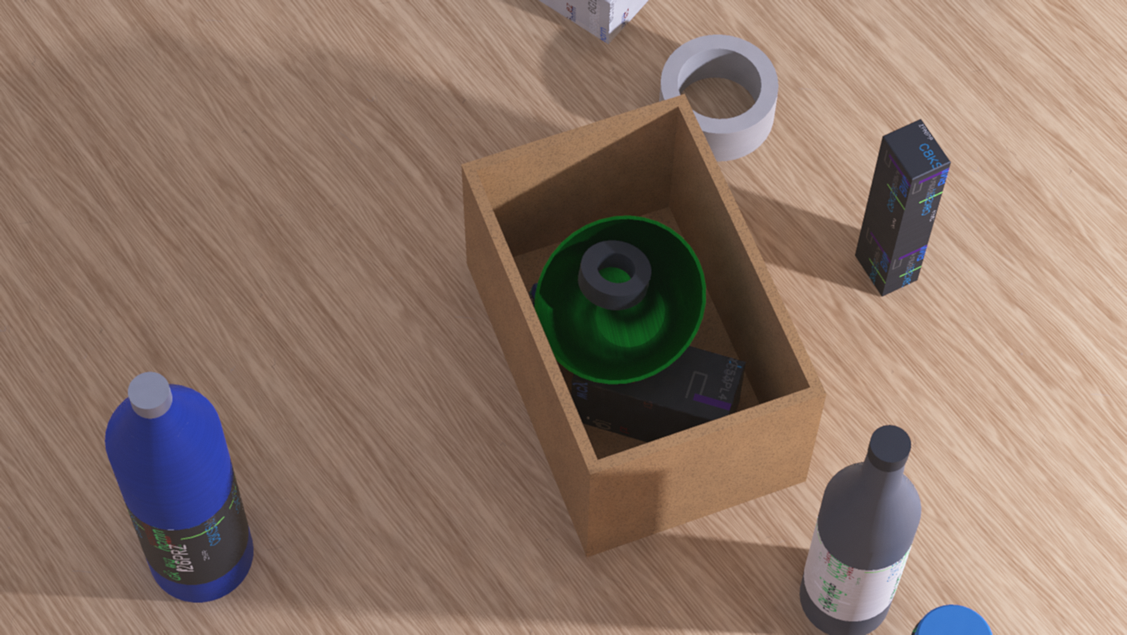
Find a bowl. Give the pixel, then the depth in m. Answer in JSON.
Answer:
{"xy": [629, 330], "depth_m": 2.052}

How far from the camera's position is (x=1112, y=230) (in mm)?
2209

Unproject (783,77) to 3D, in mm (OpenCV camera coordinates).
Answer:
(205, -223, 2282)

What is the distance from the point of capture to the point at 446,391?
6.983 ft

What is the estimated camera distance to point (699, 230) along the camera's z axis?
2.130m

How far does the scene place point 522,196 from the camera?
6.888 ft

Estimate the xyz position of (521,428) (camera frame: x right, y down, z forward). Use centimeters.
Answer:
(-3.6, 9.5, 211.2)

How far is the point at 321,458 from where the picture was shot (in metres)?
2.098

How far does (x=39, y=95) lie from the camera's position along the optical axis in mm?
2266

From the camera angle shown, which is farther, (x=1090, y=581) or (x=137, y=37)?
(x=137, y=37)

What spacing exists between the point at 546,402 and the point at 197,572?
0.313m

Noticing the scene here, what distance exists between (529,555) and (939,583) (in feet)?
1.128

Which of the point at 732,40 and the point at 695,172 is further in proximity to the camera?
the point at 732,40

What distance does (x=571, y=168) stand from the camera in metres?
2.089

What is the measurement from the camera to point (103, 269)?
218.1cm

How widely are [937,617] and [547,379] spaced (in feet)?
1.178

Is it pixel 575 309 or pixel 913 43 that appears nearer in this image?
pixel 575 309

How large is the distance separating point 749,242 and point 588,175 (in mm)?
179
